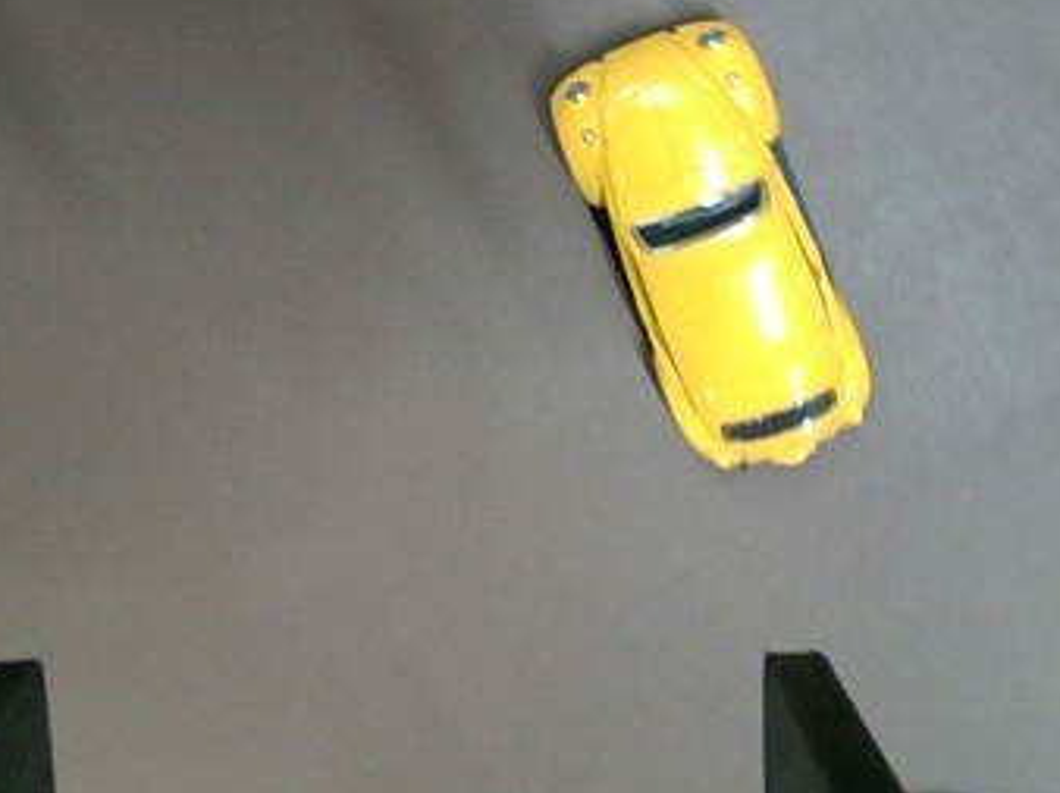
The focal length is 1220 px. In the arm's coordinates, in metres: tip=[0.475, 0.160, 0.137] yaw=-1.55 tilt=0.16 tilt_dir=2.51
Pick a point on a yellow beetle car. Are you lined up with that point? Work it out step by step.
Yellow beetle car: pixel (666, 123)
Spot straight below the gripper: (492, 348)
Error right in the image: about 0.038 m
Error up in the image: about 0.060 m
Image right, in the arm's axes = (cos(yaw), sin(yaw)) = (cos(-1.55), sin(-1.55)) = (0.021, -1.000)
Image up, in the arm's axes = (-sin(yaw), cos(yaw)) = (1.000, 0.021)
Move = error right * image right + error up * image up = 0.038 * (0.021, -1.000) + 0.060 * (1.000, 0.021) = (0.061, -0.037) m
New position = tip + move = (0.475, 0.160) + (0.061, -0.037) = (0.536, 0.123) m
Distance to move = sqrt(0.061^2 + (-0.037)^2) = 0.071 m
Lined up (within 0.02 m)? 0.071 >= 0.02, so no
